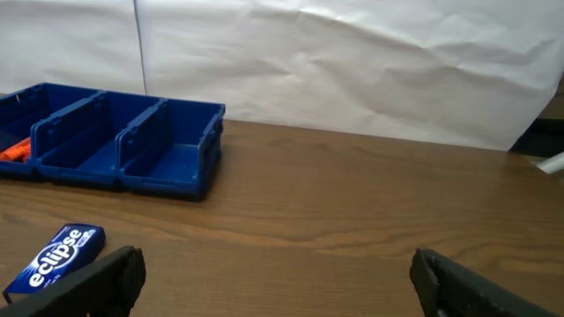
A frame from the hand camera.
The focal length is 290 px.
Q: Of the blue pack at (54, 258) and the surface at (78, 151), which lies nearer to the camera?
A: The blue pack at (54, 258).
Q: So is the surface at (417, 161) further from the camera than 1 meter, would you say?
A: No.
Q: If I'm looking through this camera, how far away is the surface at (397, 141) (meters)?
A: 0.617 meters.
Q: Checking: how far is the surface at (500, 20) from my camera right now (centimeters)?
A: 50.2 centimeters.
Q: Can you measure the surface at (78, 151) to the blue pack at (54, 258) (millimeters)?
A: 200 millimeters.
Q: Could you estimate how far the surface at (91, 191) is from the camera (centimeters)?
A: 36.6 centimeters.
